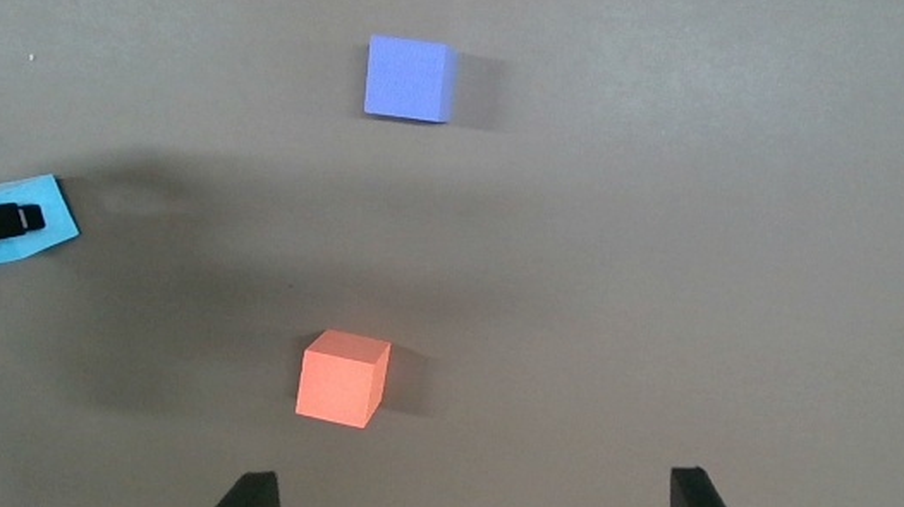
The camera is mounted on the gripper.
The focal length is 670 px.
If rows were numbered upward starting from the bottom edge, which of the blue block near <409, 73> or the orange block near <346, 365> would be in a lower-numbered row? The orange block
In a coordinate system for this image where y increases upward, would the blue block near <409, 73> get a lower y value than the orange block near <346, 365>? No
